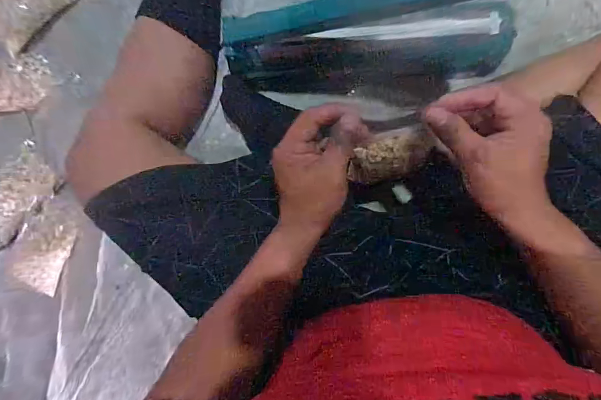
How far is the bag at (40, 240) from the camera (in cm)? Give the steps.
Edges: (65, 195), (29, 288)
Real size ≈ 17.0 cm
Apparent size = √((65 − 29)² + (288 − 195)²) = 100 px
Focal length ≈ 350 px
Distance = focal length × real size / apparent size = 350 × 17.0 / 100 = 59.5 cm
